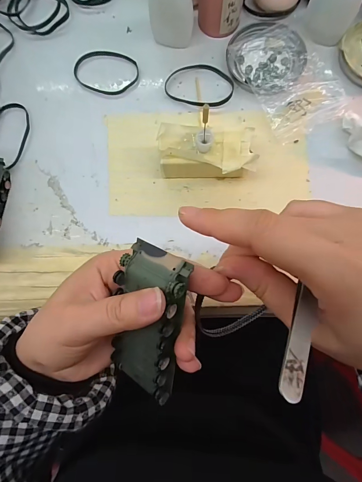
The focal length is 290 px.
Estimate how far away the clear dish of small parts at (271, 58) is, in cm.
29.9
